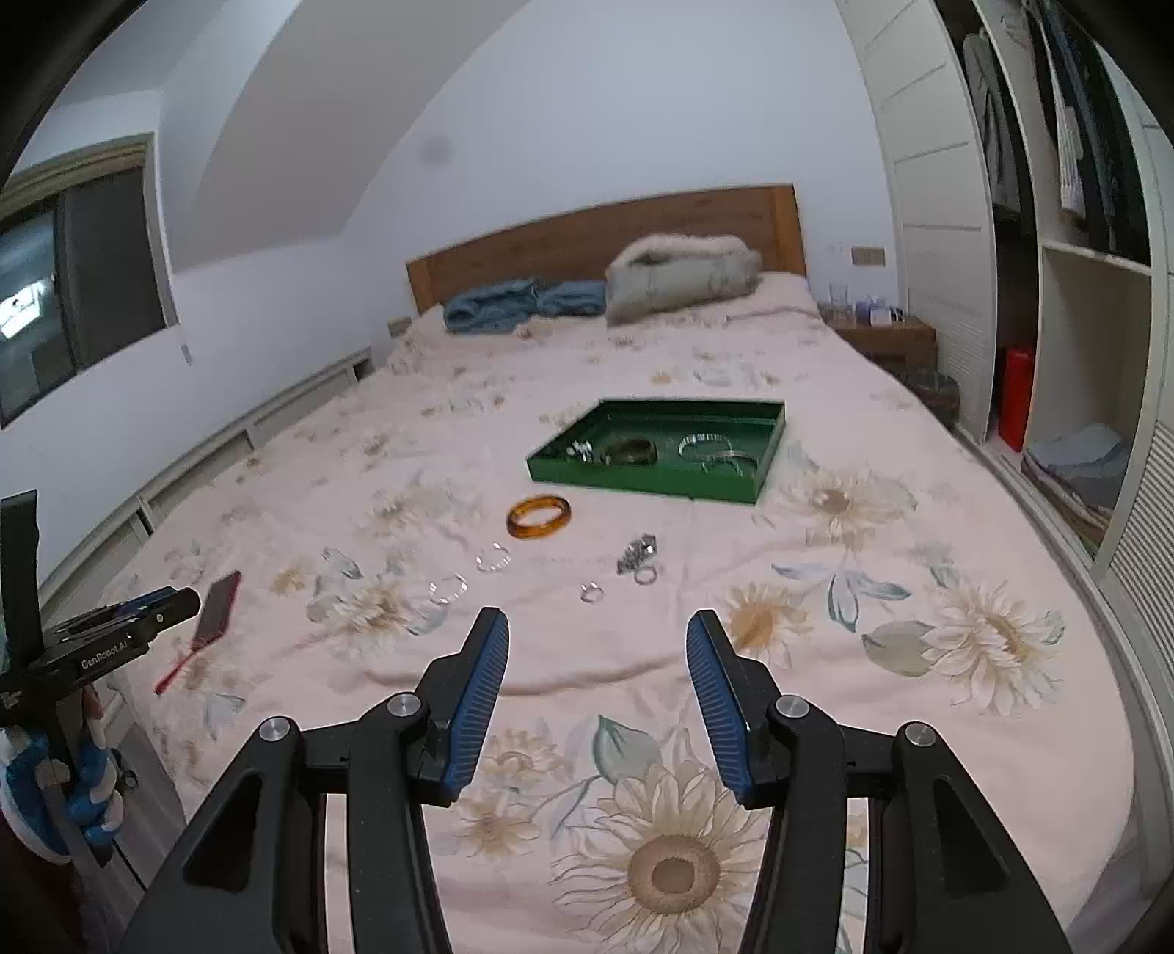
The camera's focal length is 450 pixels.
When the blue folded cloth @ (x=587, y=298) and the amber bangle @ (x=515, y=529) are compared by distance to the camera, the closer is the amber bangle.
